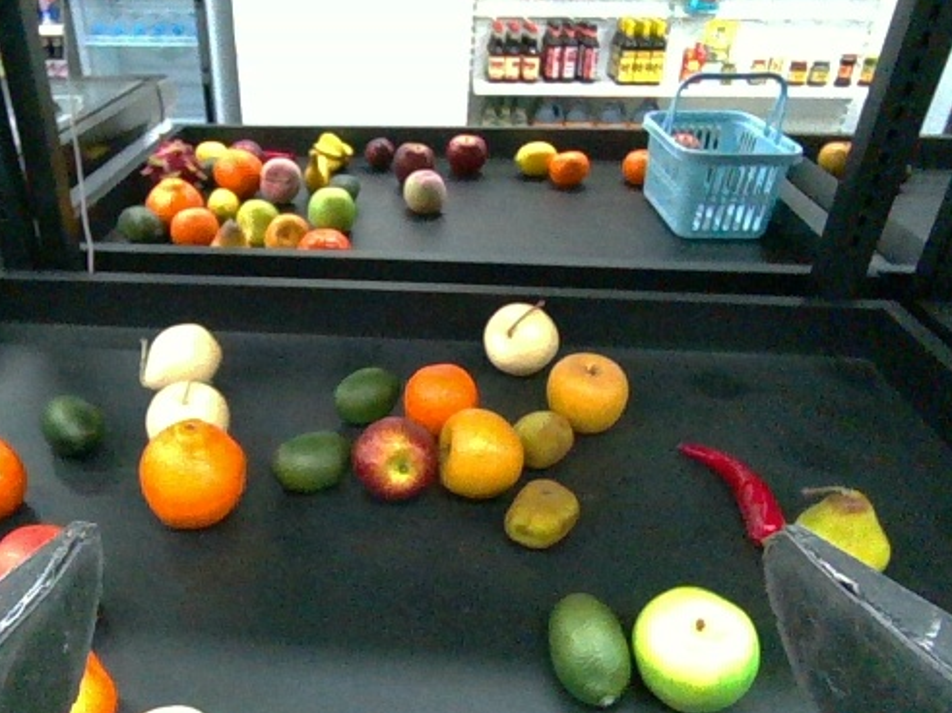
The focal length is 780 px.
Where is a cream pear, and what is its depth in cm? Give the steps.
Location: (520, 338)
Endpoints: (494, 366), (546, 314)
Size in pixels = √((546 - 494)² + (366 - 314)²) = 74 px
Real size ≈ 9.4 cm
Distance = focal length · real size / size in pixels = 780 · 9.4 / 74 = 99.1 cm
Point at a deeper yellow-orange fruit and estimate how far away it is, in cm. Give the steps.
Location: (481, 454)
Endpoints: (481, 407), (481, 498)
Size in pixels = 498 - 407 = 91 px
Real size ≈ 9.2 cm
Distance = focal length · real size / size in pixels = 780 · 9.2 / 91 = 78.9 cm
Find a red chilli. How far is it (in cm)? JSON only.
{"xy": [755, 498], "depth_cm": 74.6}
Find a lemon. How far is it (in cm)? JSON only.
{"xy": [536, 159], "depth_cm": 184.0}
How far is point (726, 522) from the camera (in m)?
0.74
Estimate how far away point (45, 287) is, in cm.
109.3
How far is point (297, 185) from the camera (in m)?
1.65
